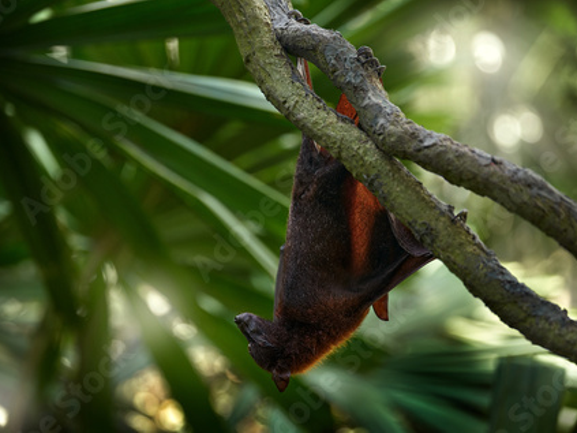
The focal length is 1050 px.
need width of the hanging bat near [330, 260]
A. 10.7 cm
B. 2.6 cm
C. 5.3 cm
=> A
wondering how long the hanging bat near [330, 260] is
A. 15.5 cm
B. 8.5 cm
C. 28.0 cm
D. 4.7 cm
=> C
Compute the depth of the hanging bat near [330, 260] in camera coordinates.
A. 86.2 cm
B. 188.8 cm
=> A
